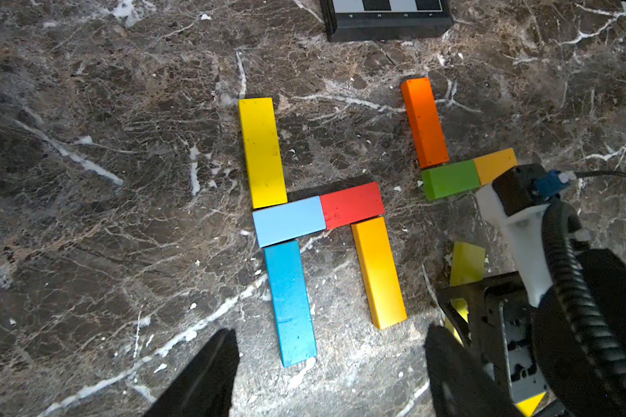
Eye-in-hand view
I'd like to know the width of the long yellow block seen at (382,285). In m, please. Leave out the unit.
0.032
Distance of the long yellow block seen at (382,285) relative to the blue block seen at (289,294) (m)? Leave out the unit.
0.086
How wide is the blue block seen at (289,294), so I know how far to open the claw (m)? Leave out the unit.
0.029
